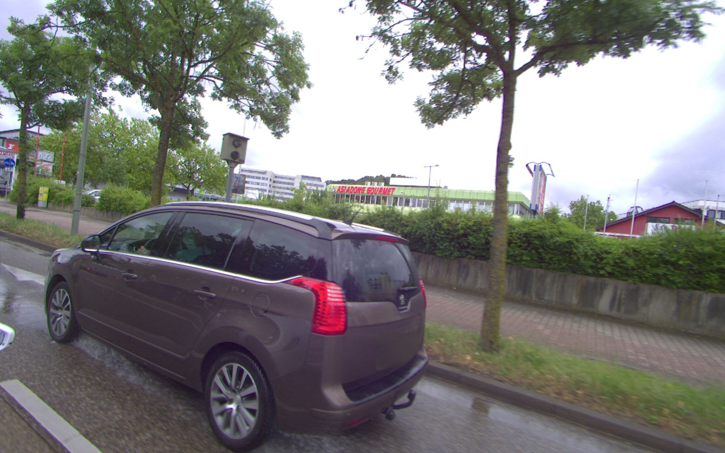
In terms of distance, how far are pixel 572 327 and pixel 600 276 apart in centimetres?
250

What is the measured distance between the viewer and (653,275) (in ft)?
28.7

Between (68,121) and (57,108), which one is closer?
(57,108)

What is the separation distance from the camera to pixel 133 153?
42.8 meters

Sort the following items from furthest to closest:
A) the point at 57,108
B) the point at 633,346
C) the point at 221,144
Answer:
the point at 57,108, the point at 221,144, the point at 633,346

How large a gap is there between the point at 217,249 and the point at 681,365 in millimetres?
6975

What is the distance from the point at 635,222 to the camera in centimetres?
4590

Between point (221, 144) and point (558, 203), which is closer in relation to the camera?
point (221, 144)

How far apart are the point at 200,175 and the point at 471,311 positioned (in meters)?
53.6

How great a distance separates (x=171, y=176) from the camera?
48.3m

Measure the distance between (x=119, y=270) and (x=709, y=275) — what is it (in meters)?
10.9

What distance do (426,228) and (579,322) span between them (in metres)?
4.80

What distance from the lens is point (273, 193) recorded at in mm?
15474

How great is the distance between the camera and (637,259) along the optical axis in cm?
886

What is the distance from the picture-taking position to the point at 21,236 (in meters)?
11.9

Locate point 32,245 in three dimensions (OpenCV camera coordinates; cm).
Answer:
(-959, 26, 1079)

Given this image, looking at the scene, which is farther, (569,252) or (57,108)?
(57,108)

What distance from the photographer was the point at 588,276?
30.9 feet

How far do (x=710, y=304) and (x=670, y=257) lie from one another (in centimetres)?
121

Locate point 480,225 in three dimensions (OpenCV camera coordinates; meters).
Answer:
(3.38, -0.31, 10.86)

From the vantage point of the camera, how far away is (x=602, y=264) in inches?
362

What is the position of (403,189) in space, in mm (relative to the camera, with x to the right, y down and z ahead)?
(6525, -7556, 62299)

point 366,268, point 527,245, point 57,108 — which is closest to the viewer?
point 366,268
